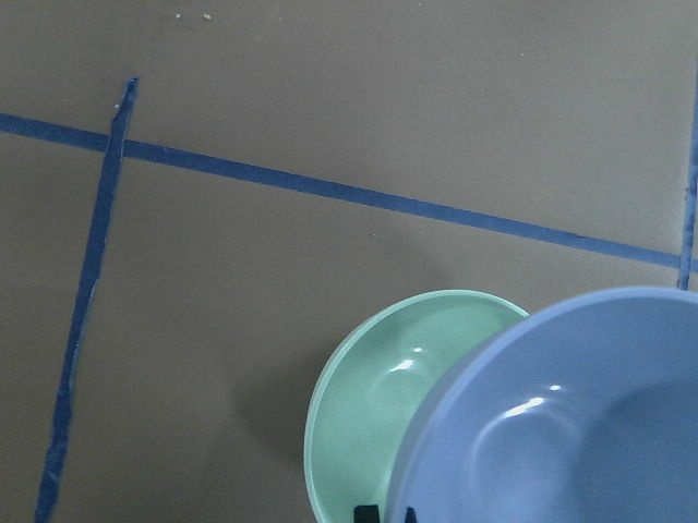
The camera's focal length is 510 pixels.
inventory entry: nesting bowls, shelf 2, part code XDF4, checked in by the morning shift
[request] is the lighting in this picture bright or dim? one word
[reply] dim
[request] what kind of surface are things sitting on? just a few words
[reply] a plain surface with blue tape lines
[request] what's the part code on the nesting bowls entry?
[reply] the part code is XDF4.
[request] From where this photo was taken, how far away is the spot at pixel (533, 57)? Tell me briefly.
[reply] Roughly 13.3 inches from the viewpoint.
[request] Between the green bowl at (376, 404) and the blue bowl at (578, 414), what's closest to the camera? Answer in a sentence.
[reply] The blue bowl sits closer.
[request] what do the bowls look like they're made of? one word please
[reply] plastic
